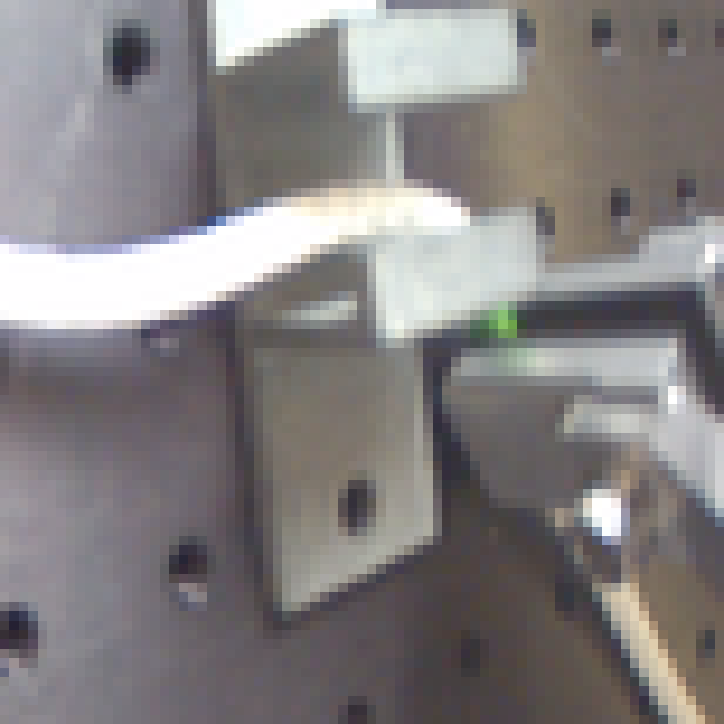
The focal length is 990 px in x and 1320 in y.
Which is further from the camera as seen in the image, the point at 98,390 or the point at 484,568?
the point at 484,568

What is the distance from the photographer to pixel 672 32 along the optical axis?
0.654 feet

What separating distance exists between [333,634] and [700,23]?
133 millimetres

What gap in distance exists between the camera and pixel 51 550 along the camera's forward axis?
0.364 ft

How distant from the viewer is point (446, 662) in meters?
0.15

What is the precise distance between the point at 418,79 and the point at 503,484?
0.04 meters

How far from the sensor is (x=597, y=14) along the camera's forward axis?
17.9 centimetres

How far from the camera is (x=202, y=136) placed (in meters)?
0.12

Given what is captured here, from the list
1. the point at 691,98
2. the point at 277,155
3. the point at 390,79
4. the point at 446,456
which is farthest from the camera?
the point at 691,98

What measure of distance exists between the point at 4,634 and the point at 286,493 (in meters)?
0.04

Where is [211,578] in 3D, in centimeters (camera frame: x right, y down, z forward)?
(-1.9, 2.1, 12.5)

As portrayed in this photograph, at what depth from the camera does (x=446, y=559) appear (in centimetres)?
15.3

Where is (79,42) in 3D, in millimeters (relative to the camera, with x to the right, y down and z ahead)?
(-33, -29, 113)

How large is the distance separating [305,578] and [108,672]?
0.03m

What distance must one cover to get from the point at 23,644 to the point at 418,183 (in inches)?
2.99

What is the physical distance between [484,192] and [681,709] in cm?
9.6

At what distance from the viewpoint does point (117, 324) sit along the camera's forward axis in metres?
0.11

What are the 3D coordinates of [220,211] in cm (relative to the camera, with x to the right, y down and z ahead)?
(-1.8, -1.4, 12.5)

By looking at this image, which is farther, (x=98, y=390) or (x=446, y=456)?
(x=446, y=456)

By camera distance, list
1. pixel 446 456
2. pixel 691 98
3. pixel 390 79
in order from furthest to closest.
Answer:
pixel 691 98
pixel 446 456
pixel 390 79

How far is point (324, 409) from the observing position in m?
0.13

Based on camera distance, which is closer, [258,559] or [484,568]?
[258,559]

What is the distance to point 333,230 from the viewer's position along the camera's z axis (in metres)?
0.12
